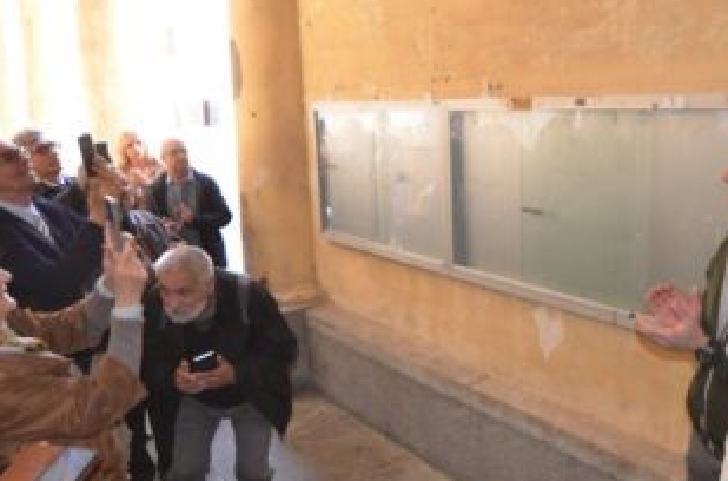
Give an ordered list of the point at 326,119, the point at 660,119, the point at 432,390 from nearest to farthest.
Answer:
the point at 660,119
the point at 432,390
the point at 326,119

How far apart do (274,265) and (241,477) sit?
2067mm

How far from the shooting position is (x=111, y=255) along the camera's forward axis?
2333 mm

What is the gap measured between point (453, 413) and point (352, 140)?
1.80 meters

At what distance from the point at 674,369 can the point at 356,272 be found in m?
2.34

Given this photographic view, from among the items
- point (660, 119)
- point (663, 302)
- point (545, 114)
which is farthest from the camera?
point (545, 114)

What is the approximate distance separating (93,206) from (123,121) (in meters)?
4.07

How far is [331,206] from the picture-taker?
4635 millimetres

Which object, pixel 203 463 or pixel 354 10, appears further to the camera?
pixel 354 10

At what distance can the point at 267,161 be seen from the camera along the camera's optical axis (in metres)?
4.80

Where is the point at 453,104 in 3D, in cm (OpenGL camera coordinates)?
(46, 69, -338)

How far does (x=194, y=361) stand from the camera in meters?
2.84

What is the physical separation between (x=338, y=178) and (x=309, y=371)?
1.36 m

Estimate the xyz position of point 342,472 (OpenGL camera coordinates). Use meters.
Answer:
(-0.11, -1.28, -3.76)

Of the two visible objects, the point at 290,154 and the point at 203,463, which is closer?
the point at 203,463

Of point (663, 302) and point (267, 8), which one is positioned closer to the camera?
point (663, 302)

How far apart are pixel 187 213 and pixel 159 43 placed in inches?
155

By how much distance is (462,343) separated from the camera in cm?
367

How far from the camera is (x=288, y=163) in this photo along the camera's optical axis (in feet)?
15.7

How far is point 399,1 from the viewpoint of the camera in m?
3.69

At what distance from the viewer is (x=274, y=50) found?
4599 mm

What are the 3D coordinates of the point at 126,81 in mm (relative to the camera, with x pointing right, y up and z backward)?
(-2331, 1579, -6790)

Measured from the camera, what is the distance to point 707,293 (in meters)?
1.98
